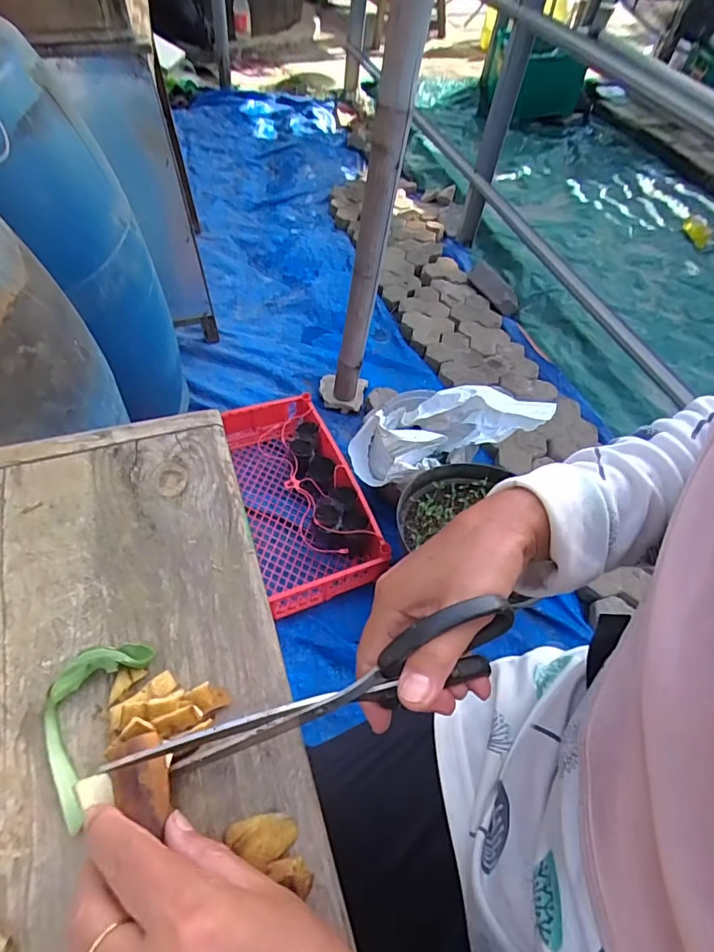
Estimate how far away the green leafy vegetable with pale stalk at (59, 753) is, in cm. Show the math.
Edges: (149, 647), (69, 833)
Real size: about 10.4 cm
Size in the image = sqrt((149 - 69)^2 + (833 - 647)^2) = 202 px
Focal length: about 500 px
Distance from the camera = focal length * real size / size in the image = 500 * 10.4 / 202 = 25.7 cm
